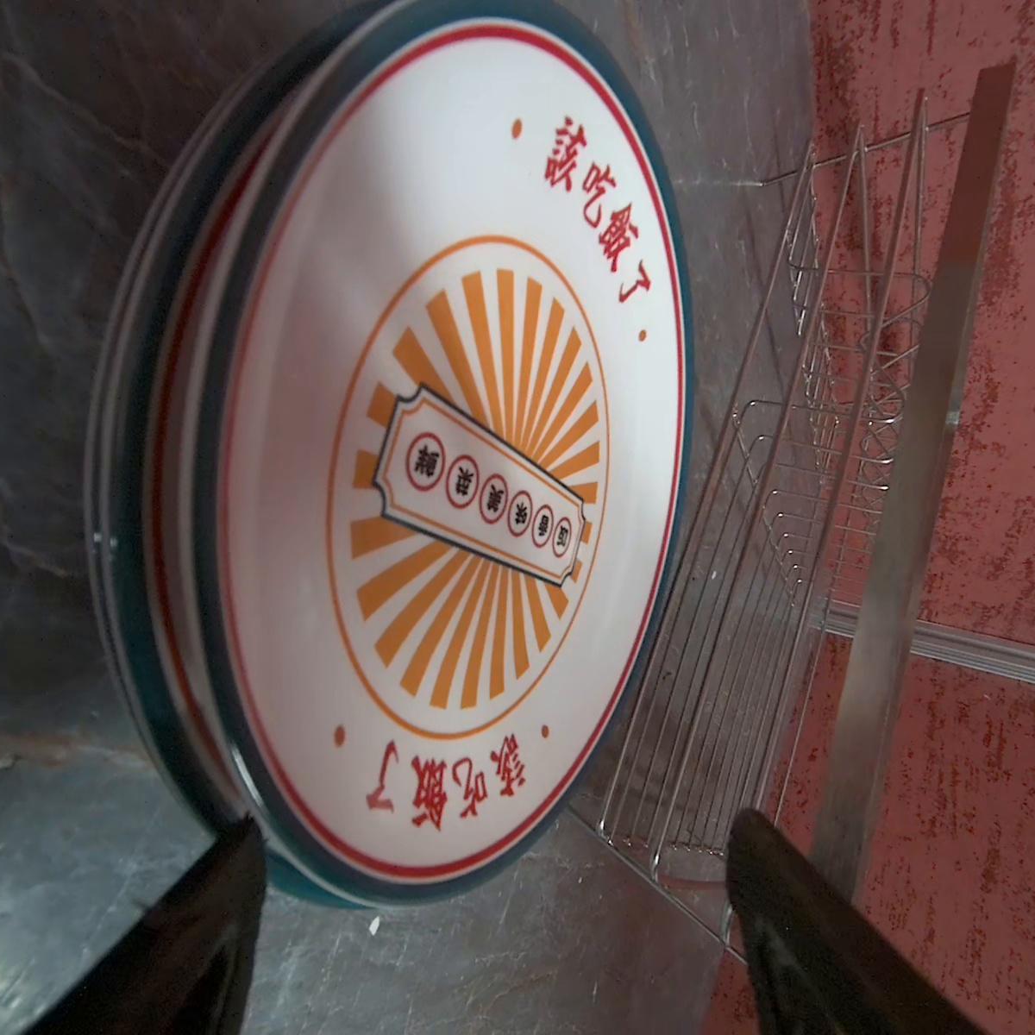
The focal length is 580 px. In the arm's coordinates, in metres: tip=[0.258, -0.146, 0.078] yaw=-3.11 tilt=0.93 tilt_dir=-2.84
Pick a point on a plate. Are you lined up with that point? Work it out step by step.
Plate: at (443, 375)
Spot straight below the gripper: (357, 767)
Error right in the image ≈ 0.034 m
Error up in the image ≈ 0.069 m
Image right, in the arm's axes = (cos(yaw), sin(yaw)) = (cos(-3.11), sin(-3.11)) = (-1.000, -0.032)
Image up, in the arm's axes = (-sin(yaw), cos(yaw)) = (0.032, -1.000)
Move = error right × image right + error up × image up = 0.034 × (-1.000, -0.032) + 0.069 × (0.032, -1.000) = (-0.032, -0.070) m
Goal = tip + move = (0.258, -0.146) + (-0.032, -0.070) = (0.226, -0.216) m
Distance to move = √((-0.032)² + (-0.070)²) = 0.077 m
Lined up (within 0.02 m)? 0.077 ≥ 0.02, so no
